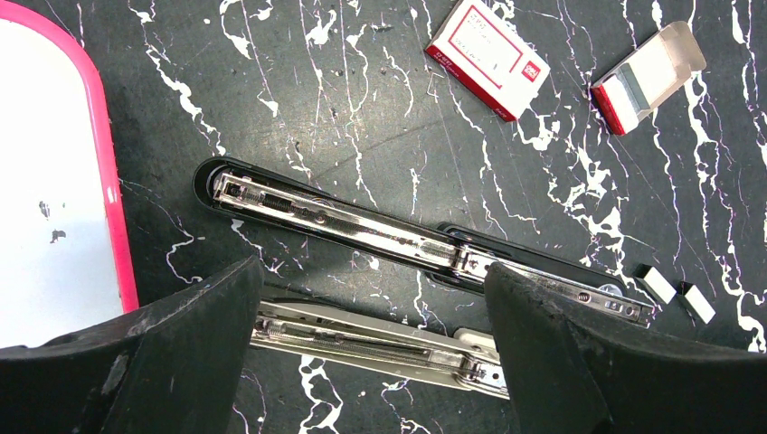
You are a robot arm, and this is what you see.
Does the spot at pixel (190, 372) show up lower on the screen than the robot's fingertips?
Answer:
yes
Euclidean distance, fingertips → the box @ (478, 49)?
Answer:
149 millimeters
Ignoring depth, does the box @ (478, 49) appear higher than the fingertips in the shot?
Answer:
yes
